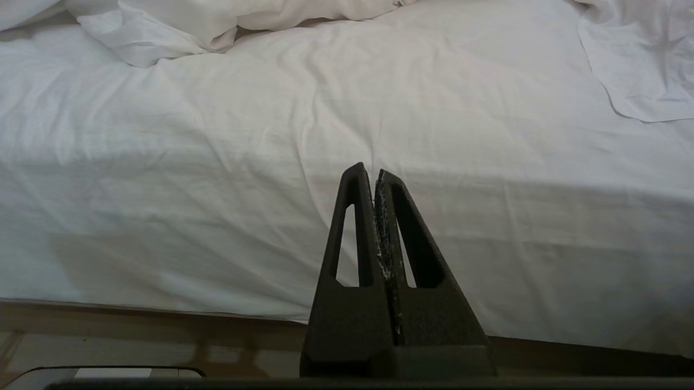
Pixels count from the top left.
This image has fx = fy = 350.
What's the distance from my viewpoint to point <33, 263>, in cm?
41

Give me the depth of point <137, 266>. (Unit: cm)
39

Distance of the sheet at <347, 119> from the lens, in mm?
321

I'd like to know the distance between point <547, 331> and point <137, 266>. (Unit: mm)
463

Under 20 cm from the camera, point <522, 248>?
nope

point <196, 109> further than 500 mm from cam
nope

